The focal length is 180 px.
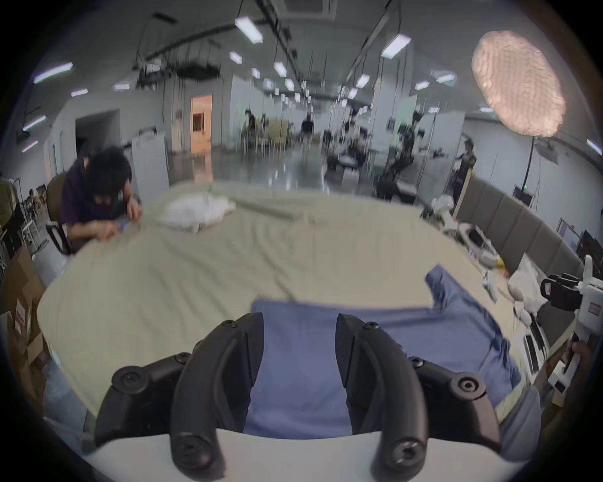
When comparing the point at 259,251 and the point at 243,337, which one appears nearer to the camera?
the point at 243,337

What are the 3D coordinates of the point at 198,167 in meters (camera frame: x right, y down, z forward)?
(-2.402, -1.723, 3.445)

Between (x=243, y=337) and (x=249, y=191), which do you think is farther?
(x=249, y=191)

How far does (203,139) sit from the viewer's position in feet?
17.771

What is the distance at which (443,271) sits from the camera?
0.455m

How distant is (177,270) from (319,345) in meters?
0.365

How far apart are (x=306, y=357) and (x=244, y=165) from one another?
406.0 cm

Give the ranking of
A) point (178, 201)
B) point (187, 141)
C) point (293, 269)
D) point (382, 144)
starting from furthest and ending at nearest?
point (187, 141) → point (382, 144) → point (178, 201) → point (293, 269)

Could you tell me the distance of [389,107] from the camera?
13.374 feet

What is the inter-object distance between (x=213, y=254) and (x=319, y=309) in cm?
30.8

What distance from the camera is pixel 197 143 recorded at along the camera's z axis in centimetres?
543.7

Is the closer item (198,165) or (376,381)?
(376,381)

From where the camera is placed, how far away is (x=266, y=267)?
0.420 meters

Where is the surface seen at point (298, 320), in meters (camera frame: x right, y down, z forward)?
(-0.006, 0.149, 0.313)

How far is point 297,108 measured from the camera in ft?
17.481

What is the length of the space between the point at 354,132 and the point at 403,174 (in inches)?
60.65

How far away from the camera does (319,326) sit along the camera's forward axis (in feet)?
1.010

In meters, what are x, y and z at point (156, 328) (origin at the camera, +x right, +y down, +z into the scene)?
(-0.278, 0.165, 0.237)

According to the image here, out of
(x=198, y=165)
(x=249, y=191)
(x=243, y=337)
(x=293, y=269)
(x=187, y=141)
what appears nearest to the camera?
(x=243, y=337)

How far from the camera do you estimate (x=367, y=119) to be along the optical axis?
15.758 feet

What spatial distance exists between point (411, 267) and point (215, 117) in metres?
7.427

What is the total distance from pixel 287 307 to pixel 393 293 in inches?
10.19

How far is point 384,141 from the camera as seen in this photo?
4630 mm
